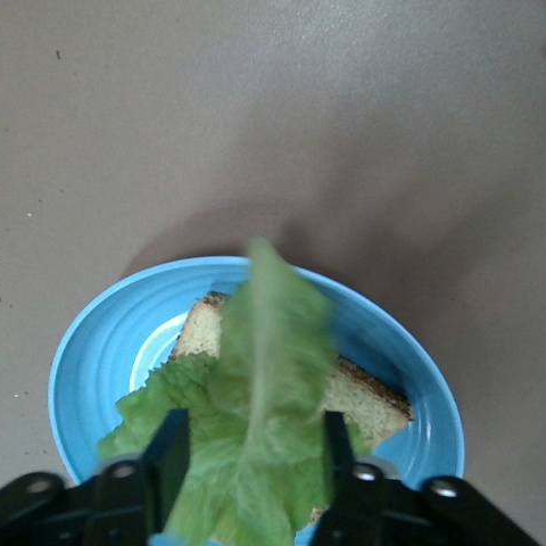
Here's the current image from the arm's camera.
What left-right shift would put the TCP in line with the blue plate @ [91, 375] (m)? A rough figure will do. left 0.08 metres
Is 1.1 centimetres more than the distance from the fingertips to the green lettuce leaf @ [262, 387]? no
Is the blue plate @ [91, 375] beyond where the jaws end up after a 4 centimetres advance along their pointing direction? yes
